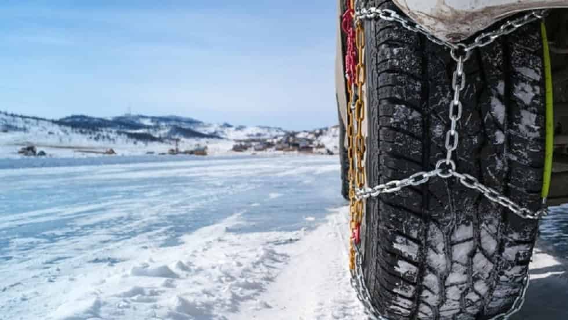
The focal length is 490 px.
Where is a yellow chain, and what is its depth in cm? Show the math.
Pixel: (356, 143)
Edges: (352, 268), (359, 21)
Apparent span = sqrt((359 - 352)^2 + (268 - 21)^2) = 247 px
Actual span: about 39.9 cm
Distance = focal length * actual span / apparent span = 490 * 39.9 / 247 = 79.2 cm
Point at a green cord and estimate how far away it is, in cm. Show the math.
Pixel: (548, 115)
Edges: (542, 23), (548, 195)
Apparent span = sqrt((548 - 542)^2 + (195 - 23)^2) = 172 px
Actual span: about 23.2 cm
Distance = focal length * actual span / apparent span = 490 * 23.2 / 172 = 66.1 cm
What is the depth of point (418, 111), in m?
0.649
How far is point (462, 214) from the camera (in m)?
0.658
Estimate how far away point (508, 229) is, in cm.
66.8
